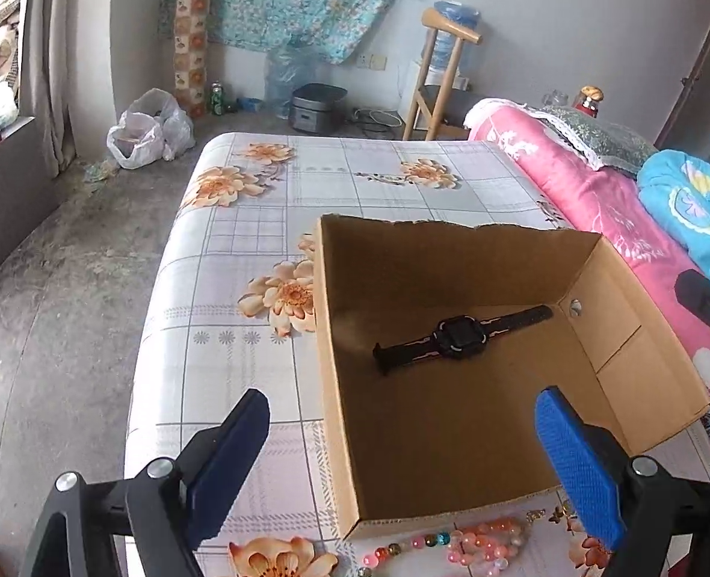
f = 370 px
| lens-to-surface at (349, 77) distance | 71 inches. |
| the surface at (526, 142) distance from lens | 28 inches. |
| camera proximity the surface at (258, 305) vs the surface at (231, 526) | The surface at (231, 526). |
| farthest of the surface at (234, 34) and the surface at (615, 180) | The surface at (234, 34). |
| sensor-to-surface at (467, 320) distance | 14 inches. |
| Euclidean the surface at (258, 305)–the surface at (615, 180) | 32 inches. |
